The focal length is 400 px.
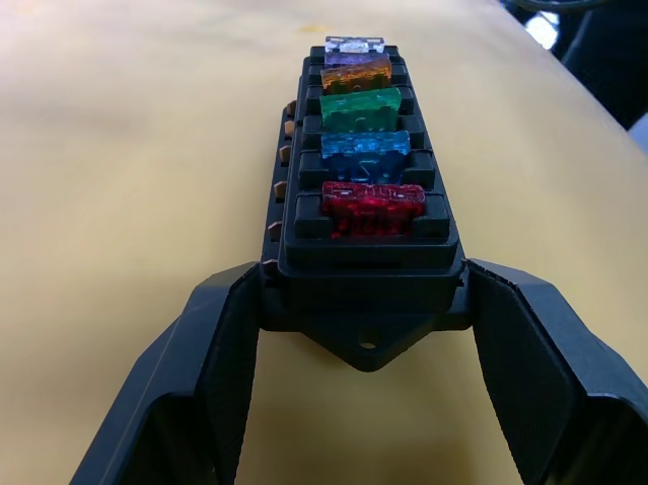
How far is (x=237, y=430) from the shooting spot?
2.82 inches

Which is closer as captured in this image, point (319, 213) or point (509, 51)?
point (319, 213)

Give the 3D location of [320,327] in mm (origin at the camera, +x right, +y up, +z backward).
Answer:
(-1, -19, -90)

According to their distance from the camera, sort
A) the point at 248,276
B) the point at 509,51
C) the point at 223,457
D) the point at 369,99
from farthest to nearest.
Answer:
the point at 509,51 > the point at 369,99 > the point at 248,276 > the point at 223,457

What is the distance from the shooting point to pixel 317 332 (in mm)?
90

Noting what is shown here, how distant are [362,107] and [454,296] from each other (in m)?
0.061

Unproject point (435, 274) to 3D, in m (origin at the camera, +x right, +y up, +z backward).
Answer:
(0.024, -0.007, -0.085)

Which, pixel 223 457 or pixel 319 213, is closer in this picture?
pixel 223 457

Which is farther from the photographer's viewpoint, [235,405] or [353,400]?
[353,400]

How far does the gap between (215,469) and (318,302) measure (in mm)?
37

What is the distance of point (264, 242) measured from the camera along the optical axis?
10.6cm

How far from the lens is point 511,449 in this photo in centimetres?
7.3

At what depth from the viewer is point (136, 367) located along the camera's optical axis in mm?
62

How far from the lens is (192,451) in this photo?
0.061m

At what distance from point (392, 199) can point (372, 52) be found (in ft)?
0.283

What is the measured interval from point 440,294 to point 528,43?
0.968 feet

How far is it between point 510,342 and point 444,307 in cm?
1.8

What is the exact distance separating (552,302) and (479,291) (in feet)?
0.073

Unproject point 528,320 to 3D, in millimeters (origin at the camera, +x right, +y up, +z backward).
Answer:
(35, -13, -67)

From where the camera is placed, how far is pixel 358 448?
86mm

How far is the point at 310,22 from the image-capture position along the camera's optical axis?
259 mm

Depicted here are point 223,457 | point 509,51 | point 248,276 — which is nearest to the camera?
point 223,457

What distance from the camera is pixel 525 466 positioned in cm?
6.9
